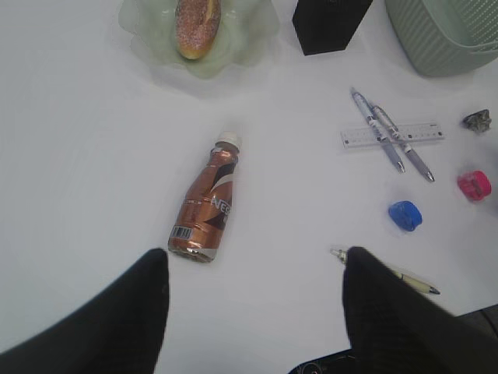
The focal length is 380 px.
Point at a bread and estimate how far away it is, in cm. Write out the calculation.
Location: (196, 23)
Edges: (175, 30), (217, 30)
Size in pixels = 217 - 175 = 42 px
Real size ≈ 5.9 cm
Depth = focal length * real size / size in pixels = 380 * 5.9 / 42 = 53.4 cm
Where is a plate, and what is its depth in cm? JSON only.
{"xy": [152, 44], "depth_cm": 55.5}
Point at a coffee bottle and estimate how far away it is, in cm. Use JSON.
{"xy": [208, 208], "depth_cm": 43.9}
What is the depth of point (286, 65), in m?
0.60
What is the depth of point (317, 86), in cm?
59.1
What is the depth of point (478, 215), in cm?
55.2
